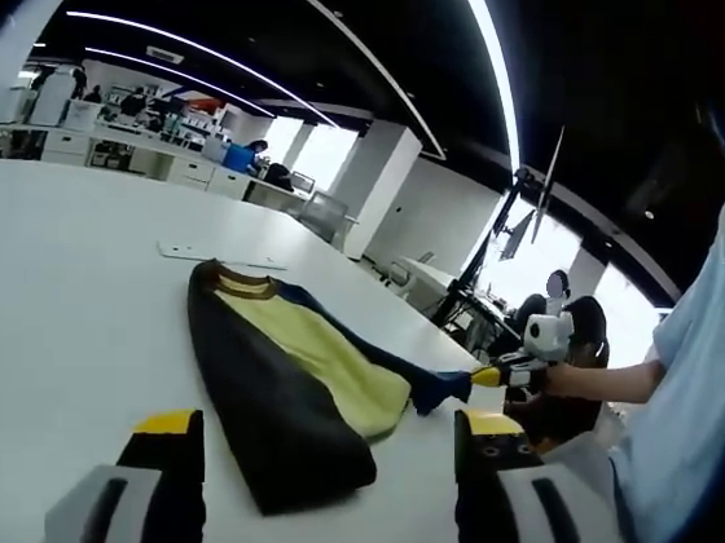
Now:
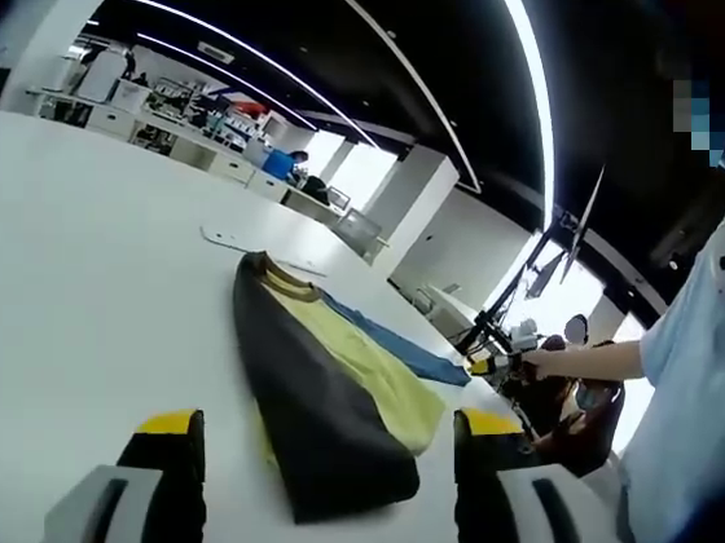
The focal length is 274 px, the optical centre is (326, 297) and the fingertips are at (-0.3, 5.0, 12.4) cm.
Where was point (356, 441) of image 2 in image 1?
[311, 433]
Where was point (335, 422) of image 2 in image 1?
[290, 416]
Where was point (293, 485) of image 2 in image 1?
[254, 480]
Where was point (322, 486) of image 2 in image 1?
[285, 480]
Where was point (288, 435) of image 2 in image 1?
[245, 433]
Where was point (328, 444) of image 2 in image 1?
[284, 438]
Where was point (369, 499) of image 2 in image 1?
[330, 489]
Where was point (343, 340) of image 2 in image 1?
[299, 333]
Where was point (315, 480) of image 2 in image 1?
[277, 474]
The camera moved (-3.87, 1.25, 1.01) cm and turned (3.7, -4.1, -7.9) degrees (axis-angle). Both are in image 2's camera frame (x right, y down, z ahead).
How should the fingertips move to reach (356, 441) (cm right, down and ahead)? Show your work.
Match in image 1: (311, 433)
Lens distortion: too large to triangulate
Depth: about 17.6 cm
Right of the camera: about 2.2 cm
Down from the camera: about 10.3 cm
Offset = (right, down, depth) - fingertips = (2.2, 10.3, 17.6) - (-0.3, 5.0, 12.4) = (2.5, 5.3, 5.2) cm
Between the fingers? no
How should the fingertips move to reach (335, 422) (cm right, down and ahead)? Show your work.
Match in image 1: (290, 416)
Lens distortion: too large to triangulate
Depth: about 18.7 cm
Right of the camera: about 0.7 cm
Down from the camera: about 9.2 cm
Offset = (right, down, depth) - fingertips = (0.7, 9.2, 18.7) - (-0.3, 5.0, 12.4) = (1.0, 4.2, 6.3) cm
Between the fingers? no
